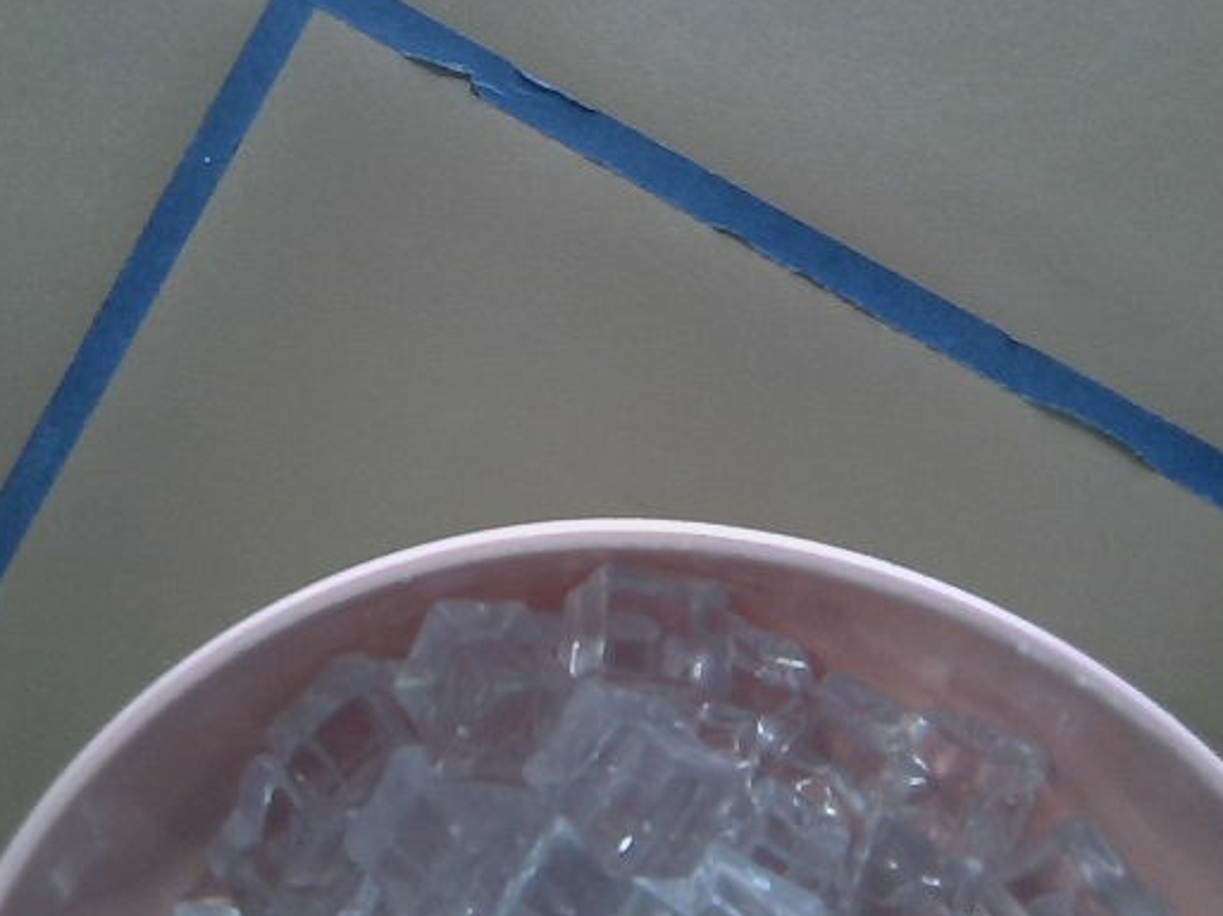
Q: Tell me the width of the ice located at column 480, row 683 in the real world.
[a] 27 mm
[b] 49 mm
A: a
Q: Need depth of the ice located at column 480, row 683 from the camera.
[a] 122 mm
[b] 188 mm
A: b
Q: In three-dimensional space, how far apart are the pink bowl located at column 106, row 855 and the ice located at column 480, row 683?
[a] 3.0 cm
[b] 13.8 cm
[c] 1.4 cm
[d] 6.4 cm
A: d
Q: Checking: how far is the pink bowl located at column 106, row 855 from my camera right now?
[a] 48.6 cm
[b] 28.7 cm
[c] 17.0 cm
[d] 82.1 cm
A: c
